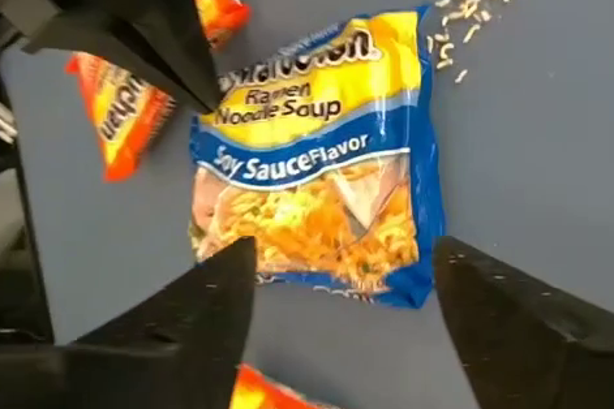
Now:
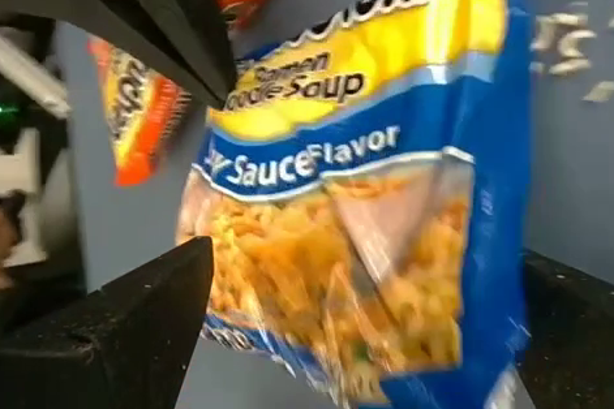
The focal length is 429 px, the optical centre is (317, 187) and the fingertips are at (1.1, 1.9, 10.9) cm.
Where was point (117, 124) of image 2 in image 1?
[112, 126]
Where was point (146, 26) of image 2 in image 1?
[152, 58]
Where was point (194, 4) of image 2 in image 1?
[187, 39]
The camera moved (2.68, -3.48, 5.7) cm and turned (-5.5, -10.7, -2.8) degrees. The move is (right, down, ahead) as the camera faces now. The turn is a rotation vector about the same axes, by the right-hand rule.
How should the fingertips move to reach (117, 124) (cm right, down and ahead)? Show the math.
Match in image 1: (112, 126)
Lens distortion: small
Without the rotation = (112, 126) rotated by (5.5, 10.7, 2.8) degrees = (204, 81)
Shift in x = 204 - 117 = 87 px
Pixels from centre = 204 - 317 = -113 px
Depth = (focal length · move right - pixels from centre · move ahead) / shift = (429 · 2.68 - (-113) · 5.7) / 87 = (1149.72 - (-644.1)) / 87 = 1793.82 / 87 = 20.6 cm
Right of the camera = (x - centre x) · depth / focal length = (117 - 317) · 20.6 / 429 = -9.6 cm
Down from the camera = (y - centre y) · depth / focal length = (124 - 187) · 20.6 / 429 = -3.0 cm
From the fingertips = (right, down, depth) - fingertips = (-9.6, -3.0, 20.6) - (1.1, 1.9, 10.9) = (-10.7, -4.9, 9.7) cm
Is that point where the fingertips would close? no
